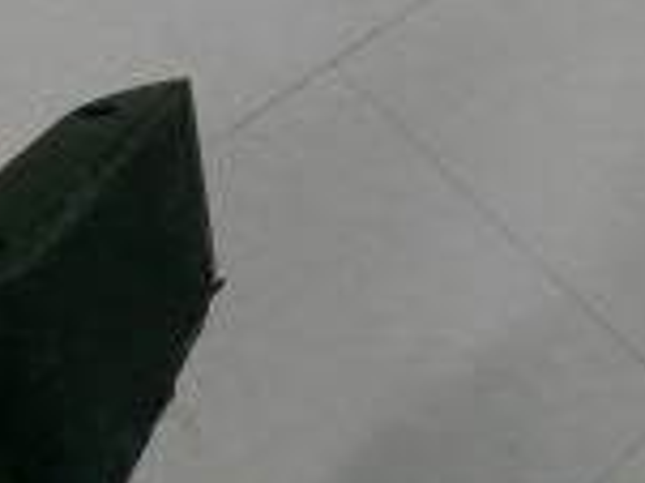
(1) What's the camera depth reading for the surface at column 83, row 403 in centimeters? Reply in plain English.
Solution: Approximately 8.3 centimeters.
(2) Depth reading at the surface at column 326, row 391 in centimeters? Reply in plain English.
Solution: Approximately 15.3 centimeters.
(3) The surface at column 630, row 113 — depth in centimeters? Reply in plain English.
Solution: Depth: 16.8 centimeters.
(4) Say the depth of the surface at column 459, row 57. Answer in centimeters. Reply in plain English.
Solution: Around 18.0 centimeters.
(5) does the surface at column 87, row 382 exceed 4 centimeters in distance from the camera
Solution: yes
